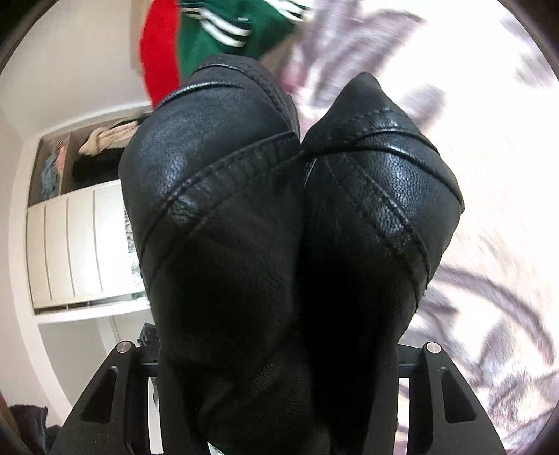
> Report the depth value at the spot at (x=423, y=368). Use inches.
2 in
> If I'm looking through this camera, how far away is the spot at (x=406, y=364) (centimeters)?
6 cm
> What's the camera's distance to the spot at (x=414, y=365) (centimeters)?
6 cm
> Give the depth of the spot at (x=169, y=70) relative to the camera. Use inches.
31 in
